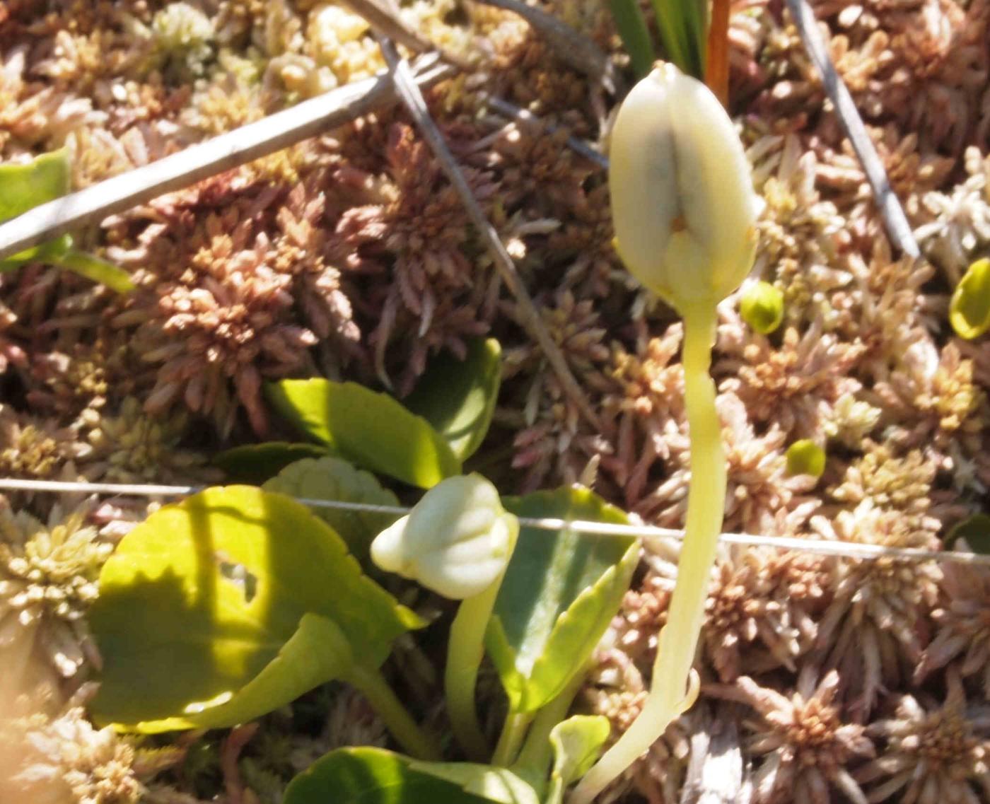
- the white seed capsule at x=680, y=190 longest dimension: 11 mm
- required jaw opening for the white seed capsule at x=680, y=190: 6 mm
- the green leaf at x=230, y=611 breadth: 15 mm
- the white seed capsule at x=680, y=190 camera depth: 68 mm
